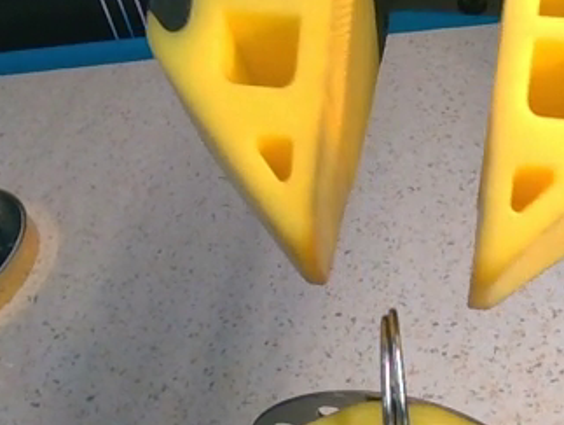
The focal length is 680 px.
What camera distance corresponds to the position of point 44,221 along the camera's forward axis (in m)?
0.533

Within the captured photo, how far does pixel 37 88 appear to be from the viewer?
2.315ft

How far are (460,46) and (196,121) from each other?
0.554 meters

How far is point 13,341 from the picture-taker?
445 mm

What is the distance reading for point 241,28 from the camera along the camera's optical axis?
0.304 ft

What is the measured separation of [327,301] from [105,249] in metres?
0.171

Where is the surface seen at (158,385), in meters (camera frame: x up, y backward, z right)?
(-0.096, -0.393, -0.067)

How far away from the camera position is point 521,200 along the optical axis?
0.084m

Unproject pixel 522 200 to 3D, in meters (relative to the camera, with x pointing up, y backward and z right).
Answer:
(0.002, -0.084, 0.031)

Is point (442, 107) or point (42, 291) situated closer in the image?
point (42, 291)

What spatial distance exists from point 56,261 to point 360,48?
0.423 metres

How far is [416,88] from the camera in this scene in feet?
1.844

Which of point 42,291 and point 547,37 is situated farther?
point 42,291

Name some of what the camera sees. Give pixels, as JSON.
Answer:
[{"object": "keyring", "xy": [392, 364]}]

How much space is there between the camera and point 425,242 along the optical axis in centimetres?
42.7

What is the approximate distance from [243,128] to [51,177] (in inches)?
20.42

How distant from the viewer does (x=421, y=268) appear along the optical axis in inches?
16.17

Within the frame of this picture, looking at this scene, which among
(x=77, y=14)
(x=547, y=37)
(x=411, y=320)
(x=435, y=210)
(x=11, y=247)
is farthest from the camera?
(x=77, y=14)
